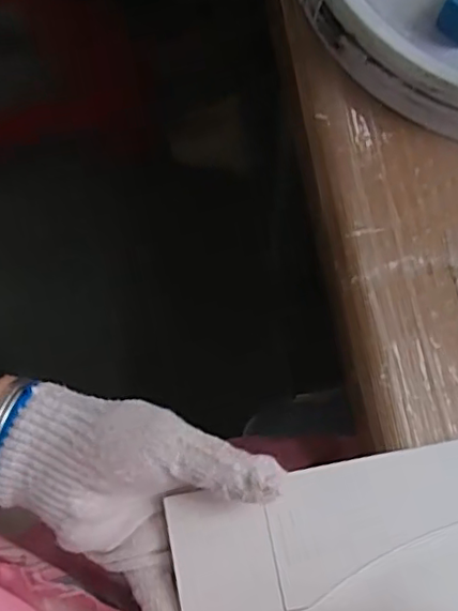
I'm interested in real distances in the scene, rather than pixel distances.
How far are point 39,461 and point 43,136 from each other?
44.49 inches

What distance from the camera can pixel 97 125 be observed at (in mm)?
1310

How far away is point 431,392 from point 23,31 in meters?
1.11

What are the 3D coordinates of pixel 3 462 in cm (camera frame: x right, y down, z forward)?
(-10.8, 7.7, 31.4)

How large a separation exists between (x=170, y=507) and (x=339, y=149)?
0.23m

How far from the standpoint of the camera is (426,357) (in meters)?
0.36

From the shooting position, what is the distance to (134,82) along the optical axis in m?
1.24

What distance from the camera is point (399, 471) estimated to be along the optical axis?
1.074 feet

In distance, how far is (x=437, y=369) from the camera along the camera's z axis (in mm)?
357

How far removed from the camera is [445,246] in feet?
1.26

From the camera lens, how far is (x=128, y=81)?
124.2 cm

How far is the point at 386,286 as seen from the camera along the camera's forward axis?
37.6 cm

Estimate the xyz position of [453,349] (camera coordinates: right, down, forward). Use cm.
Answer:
(12.6, 2.6, 36.1)

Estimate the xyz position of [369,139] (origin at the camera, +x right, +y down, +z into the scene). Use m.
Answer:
(0.085, -0.097, 0.403)

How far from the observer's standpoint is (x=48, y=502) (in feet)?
1.03
